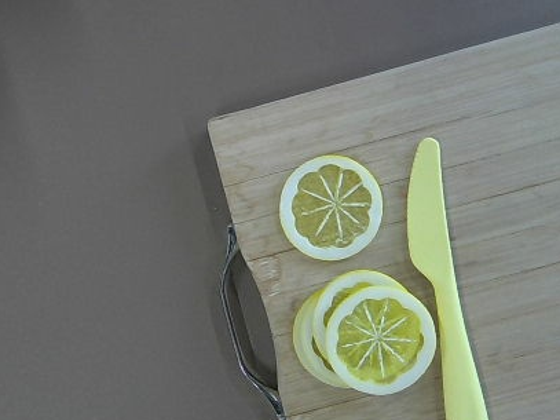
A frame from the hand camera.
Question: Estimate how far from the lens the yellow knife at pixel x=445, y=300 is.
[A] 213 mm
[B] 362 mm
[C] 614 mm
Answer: B

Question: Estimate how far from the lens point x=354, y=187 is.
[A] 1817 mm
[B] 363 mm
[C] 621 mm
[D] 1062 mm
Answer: B

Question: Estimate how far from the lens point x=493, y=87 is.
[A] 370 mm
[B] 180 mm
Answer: A

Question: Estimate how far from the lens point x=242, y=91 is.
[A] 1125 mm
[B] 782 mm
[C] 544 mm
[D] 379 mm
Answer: D

